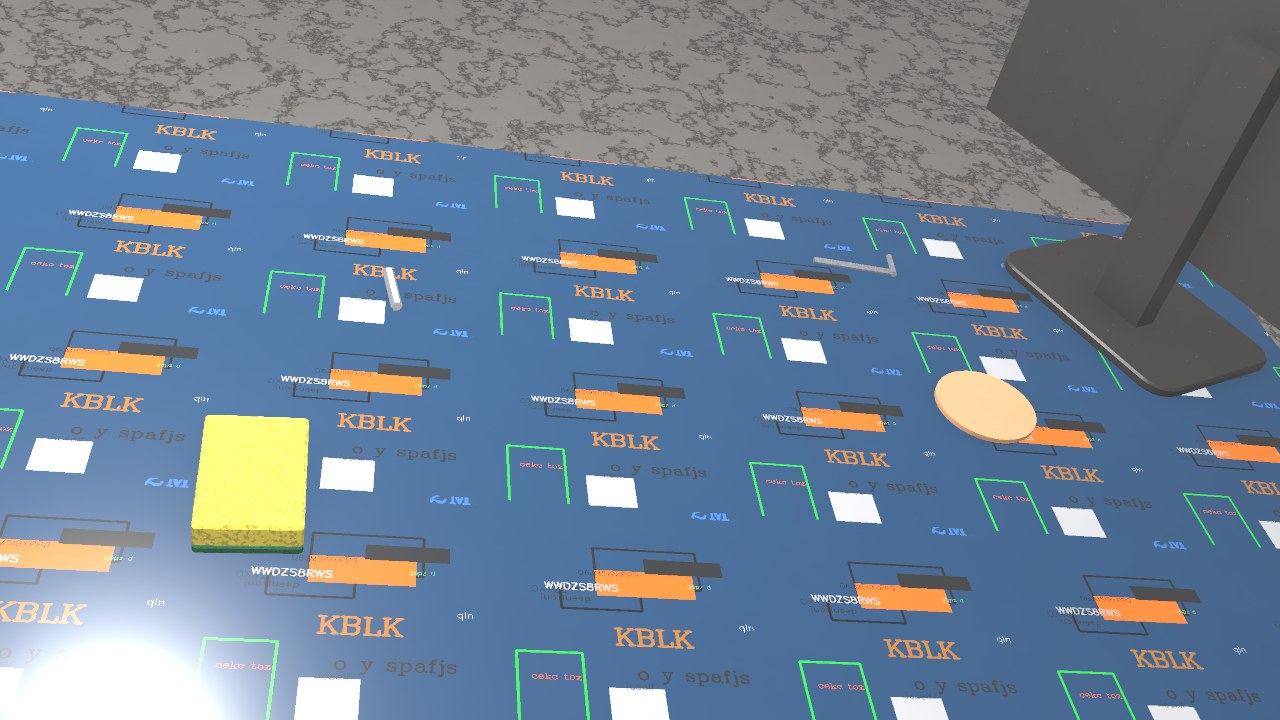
For this image, determine the depth of the coaster @ (985, 407). -> The coaster @ (985, 407) sits about 1091 mm away.
For this image, is the point at (1158, 309) less than 900 mm away from the camera? -> No
Estimate depth: the hex key @ (859, 266). -> Around 1222 mm.
What's the camera depth reading for the sponge @ (251, 485)? -> About 833 mm.
From where this photo was taken, how far away is the monitor @ (1165, 161)? -> The depth is 1165 mm.
The point at (999, 404) is how far from the camera? -> 1098 mm from the camera.
Length of the straight line joining the coaster @ (985, 407) and the sponge @ (251, 485)? -> It comes to 596 mm.
